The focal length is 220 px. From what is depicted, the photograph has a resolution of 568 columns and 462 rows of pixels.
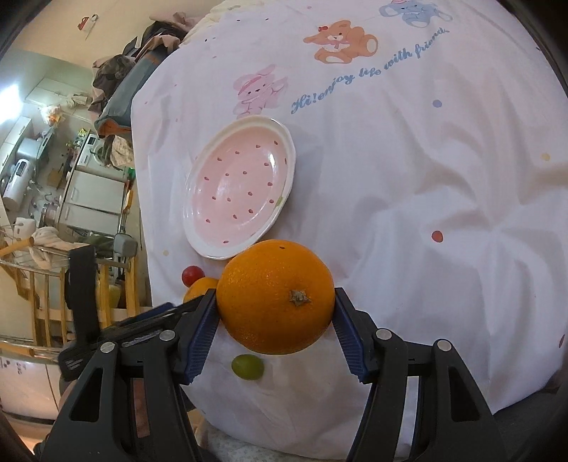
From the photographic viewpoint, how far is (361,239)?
18.0 centimetres

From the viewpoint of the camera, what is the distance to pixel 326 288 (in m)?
0.100

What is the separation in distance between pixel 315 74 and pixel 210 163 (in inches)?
8.26

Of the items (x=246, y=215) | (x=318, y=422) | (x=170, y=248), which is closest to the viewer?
(x=318, y=422)

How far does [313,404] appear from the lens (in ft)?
0.511

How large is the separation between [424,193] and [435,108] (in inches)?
3.72

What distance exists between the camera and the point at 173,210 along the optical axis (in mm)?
354

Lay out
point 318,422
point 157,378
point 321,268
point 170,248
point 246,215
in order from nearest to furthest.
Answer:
1. point 157,378
2. point 321,268
3. point 318,422
4. point 246,215
5. point 170,248

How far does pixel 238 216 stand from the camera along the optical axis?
0.922 feet

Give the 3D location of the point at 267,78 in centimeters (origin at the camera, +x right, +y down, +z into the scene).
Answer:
(-1.4, -26.9, 30.3)

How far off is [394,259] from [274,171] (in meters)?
0.173

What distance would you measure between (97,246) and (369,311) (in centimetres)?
253.1

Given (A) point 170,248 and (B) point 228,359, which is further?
(A) point 170,248

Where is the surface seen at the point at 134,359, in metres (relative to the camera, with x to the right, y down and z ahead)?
(-0.054, 0.047, 0.061)

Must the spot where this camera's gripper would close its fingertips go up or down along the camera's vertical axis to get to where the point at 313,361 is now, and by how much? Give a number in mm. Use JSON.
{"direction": "down", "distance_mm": 75}

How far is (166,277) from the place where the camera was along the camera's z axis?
32.1 centimetres

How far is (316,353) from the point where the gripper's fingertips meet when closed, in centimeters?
8.6

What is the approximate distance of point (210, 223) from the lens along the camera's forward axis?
1.001 feet

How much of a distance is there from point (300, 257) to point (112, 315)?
1.725 metres

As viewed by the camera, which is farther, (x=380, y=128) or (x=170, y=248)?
(x=170, y=248)

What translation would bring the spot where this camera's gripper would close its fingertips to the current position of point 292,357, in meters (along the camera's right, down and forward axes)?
(0.015, 0.078, 0.055)

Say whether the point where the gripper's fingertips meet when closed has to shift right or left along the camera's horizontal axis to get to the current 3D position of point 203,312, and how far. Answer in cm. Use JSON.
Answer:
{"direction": "left", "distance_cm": 3.5}

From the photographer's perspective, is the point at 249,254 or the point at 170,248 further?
the point at 170,248

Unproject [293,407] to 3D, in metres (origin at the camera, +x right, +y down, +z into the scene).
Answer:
(0.018, 0.167, 0.166)

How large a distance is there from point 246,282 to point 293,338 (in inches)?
1.33

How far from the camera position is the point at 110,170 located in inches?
82.02

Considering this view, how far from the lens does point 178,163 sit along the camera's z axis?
0.387 m
